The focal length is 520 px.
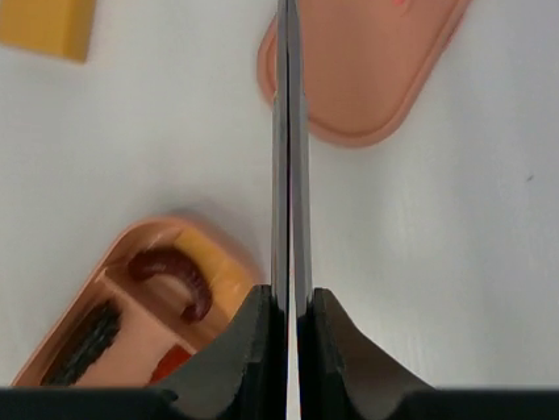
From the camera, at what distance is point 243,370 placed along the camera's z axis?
8.6 cm

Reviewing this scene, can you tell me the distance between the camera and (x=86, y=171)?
0.353 m

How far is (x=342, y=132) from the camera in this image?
1.060 feet

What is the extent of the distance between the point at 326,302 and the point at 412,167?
8.44 inches

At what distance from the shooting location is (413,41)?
311 mm

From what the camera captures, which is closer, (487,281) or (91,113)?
(487,281)

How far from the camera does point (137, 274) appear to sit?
33.2 centimetres

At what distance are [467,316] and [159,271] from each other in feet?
0.660

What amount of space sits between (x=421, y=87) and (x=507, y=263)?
0.408ft

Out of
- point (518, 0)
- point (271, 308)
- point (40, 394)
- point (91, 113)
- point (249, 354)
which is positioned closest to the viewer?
point (40, 394)

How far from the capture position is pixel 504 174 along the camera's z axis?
31.8 centimetres

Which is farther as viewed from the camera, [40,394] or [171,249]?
[171,249]

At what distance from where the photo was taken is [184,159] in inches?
13.52

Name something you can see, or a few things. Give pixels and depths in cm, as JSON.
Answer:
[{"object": "lid", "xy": [380, 19], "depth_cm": 31.3}, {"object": "desk", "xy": [558, 242], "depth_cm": 31.7}, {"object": "lunch box tray", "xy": [144, 314], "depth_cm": 35.1}]

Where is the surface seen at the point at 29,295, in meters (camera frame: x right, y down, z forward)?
(-0.176, 0.061, 0.366)

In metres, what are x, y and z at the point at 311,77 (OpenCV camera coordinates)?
(0.020, -0.082, 0.322)

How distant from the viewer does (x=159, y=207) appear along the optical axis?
34.9cm

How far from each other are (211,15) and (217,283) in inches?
6.73
